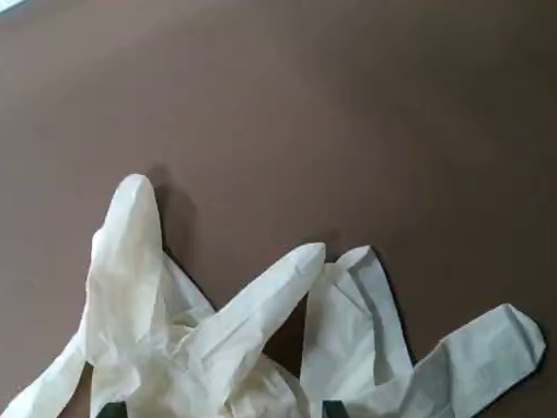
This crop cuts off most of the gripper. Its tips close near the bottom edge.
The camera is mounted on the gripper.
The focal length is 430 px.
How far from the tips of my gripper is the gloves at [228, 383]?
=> Roughly 18 mm.
